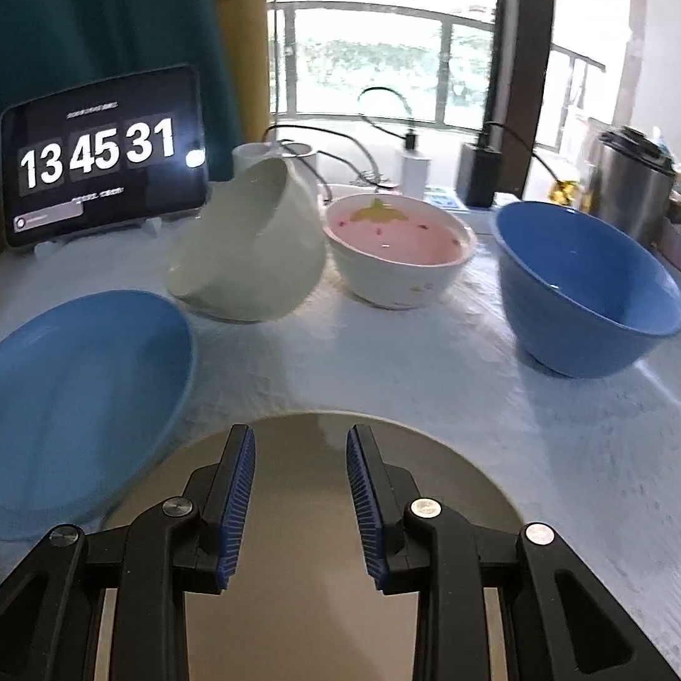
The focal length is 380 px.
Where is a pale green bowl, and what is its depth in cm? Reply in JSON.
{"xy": [249, 257], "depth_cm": 20.2}
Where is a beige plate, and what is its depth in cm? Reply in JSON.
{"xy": [299, 550], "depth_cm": 16.0}
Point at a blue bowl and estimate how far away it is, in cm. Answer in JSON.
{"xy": [586, 289], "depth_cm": 26.6}
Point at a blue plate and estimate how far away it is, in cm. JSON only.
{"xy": [68, 401], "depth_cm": 21.3}
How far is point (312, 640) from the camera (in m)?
0.129
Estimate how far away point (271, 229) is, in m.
0.201
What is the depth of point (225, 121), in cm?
38.2
